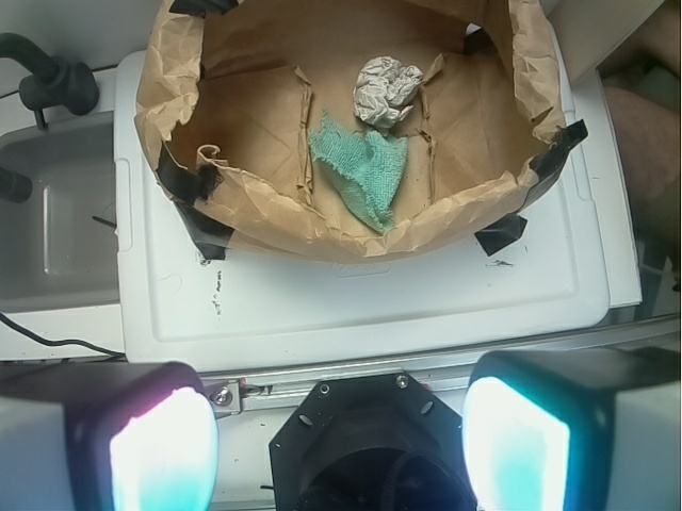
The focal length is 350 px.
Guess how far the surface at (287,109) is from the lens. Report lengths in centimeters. That's 28.8 cm.
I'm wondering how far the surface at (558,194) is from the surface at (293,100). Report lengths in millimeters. Approximately 244 mm.
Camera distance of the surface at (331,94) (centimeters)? Somewhere near 29.2 cm.
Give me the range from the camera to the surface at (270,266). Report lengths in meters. Somewhere near 0.298 m.
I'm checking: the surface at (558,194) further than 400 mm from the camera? no
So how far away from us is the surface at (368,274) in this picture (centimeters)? About 29.6 cm from the camera.
